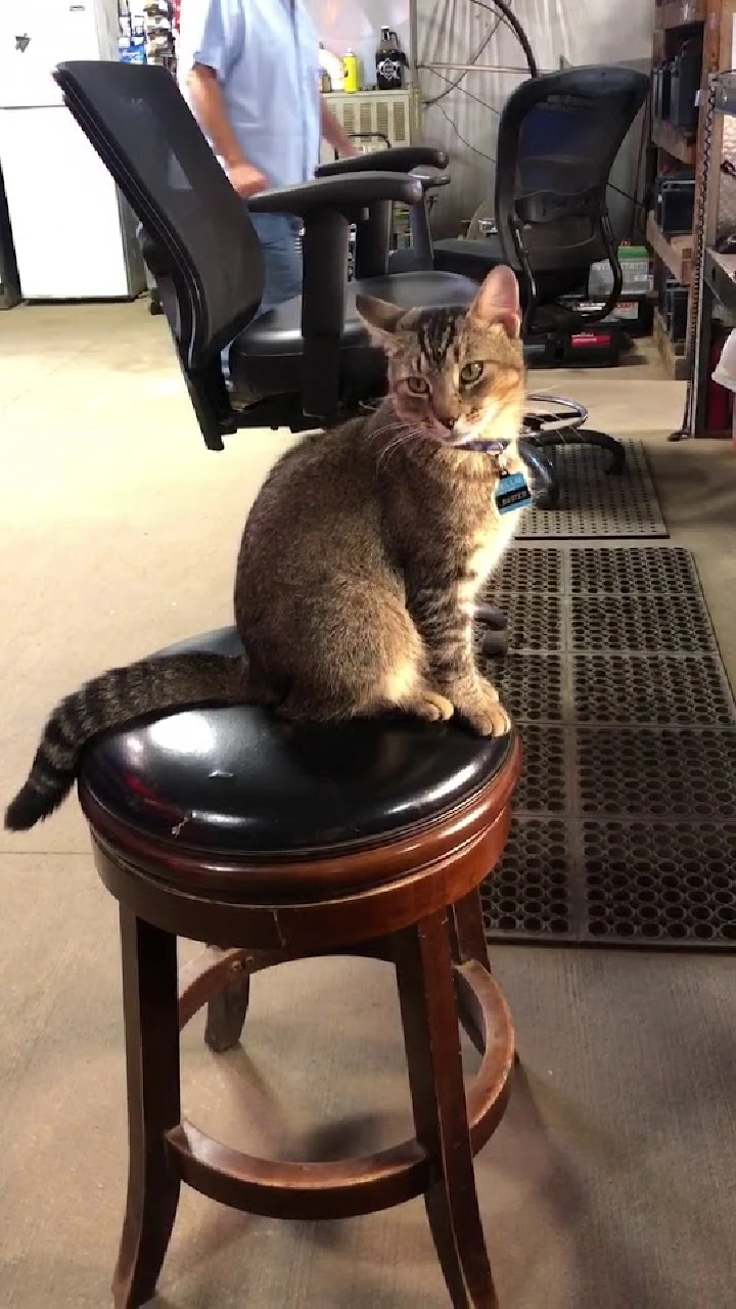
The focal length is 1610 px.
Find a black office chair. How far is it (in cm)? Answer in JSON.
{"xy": [227, 258], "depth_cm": 264.9}
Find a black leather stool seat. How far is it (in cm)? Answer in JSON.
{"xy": [284, 776], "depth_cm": 168.2}
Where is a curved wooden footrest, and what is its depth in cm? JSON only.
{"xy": [350, 1173], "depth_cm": 178.9}
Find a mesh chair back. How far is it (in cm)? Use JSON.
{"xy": [172, 199], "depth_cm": 252.5}
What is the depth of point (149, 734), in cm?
174.0
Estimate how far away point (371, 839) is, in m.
1.637
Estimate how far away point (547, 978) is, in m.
2.190
